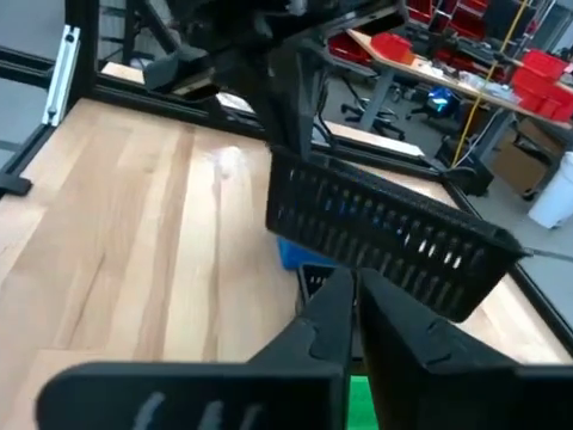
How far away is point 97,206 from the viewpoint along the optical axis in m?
0.460

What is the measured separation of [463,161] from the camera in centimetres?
283.7

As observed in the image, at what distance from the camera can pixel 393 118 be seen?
353.5 centimetres

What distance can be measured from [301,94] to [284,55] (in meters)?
0.025

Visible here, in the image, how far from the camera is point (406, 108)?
4063 mm

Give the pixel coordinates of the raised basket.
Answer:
[386,233]

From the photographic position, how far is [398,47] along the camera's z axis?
2337 millimetres

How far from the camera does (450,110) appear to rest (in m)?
3.714

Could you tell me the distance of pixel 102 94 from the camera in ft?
2.139

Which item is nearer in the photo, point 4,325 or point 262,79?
point 262,79

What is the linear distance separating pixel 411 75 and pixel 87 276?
7.703ft

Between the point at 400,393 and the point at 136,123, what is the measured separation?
647 mm

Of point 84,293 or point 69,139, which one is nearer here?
point 84,293

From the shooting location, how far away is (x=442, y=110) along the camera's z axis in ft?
12.249

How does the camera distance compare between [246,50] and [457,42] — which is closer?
[246,50]

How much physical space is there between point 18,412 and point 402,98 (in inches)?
179.33

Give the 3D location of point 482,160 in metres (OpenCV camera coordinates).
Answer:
(1.588, -0.439, 3.016)

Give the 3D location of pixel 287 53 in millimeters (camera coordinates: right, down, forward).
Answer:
(1, -98, 235)
